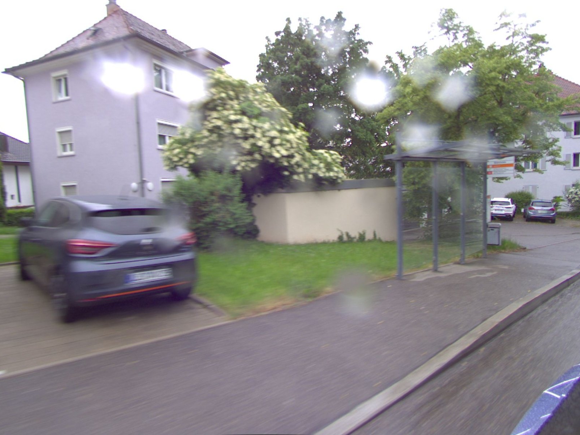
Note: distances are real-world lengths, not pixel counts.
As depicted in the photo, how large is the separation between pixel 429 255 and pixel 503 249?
3.68 m

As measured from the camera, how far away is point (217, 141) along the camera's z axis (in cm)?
932

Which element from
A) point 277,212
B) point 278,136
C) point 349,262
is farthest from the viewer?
point 277,212

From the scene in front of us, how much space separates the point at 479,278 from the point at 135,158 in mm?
14951

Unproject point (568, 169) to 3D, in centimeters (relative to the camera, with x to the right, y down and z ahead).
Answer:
(2512, -415, 3416)

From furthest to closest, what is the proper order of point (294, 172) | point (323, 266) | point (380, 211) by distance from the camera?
point (380, 211)
point (294, 172)
point (323, 266)

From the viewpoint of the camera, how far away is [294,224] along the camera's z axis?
34.4ft

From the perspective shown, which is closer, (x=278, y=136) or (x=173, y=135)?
(x=278, y=136)

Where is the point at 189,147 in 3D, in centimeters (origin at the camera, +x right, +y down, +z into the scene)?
(-275, -185, 966)

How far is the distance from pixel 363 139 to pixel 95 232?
21858 mm

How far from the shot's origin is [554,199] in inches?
1231

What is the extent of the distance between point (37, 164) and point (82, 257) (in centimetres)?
1950

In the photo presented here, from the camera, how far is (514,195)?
32278 mm

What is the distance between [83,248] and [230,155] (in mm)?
5824

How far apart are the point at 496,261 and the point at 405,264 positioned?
3.13 metres

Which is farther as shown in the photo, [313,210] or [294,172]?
[313,210]

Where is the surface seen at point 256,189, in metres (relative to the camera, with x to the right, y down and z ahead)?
(-1.06, -0.85, 11.40)

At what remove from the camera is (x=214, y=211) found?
7.76 meters

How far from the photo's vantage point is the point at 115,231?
13.1 ft

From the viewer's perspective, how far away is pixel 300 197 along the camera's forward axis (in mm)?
10622

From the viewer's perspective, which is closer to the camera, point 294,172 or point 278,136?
point 278,136

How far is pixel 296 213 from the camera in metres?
10.5

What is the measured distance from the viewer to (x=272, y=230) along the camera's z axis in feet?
36.0
